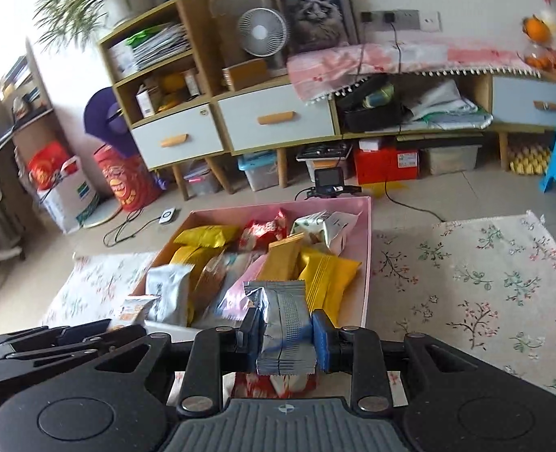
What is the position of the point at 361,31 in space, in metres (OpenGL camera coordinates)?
(0.301, 0.731, -0.920)

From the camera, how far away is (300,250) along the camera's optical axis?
300 millimetres

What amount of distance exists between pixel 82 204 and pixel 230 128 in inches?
41.66

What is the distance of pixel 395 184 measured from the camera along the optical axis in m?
0.99

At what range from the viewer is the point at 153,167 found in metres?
1.15

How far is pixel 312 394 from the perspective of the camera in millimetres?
216

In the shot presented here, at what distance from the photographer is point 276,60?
0.98 meters

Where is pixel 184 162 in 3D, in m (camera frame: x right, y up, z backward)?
(-0.362, 0.249, -1.113)

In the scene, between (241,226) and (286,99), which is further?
(286,99)

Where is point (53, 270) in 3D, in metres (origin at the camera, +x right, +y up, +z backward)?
(-1.142, -0.206, -1.204)

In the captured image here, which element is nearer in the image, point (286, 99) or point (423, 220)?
point (423, 220)

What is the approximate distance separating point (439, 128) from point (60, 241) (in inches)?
75.06

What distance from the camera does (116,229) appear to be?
50.34 inches

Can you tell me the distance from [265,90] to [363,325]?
860mm

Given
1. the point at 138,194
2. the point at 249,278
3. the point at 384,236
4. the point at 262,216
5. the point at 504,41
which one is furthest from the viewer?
the point at 138,194

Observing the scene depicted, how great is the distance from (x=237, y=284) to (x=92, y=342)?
16.5cm

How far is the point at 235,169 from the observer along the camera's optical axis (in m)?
1.22

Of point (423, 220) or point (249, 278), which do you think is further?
point (423, 220)

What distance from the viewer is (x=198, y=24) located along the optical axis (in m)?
0.84

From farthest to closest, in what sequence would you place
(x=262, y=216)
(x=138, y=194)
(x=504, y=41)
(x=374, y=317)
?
1. (x=138, y=194)
2. (x=504, y=41)
3. (x=262, y=216)
4. (x=374, y=317)

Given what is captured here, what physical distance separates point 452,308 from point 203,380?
258mm

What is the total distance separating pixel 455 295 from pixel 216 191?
1115 millimetres

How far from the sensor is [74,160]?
1.30m
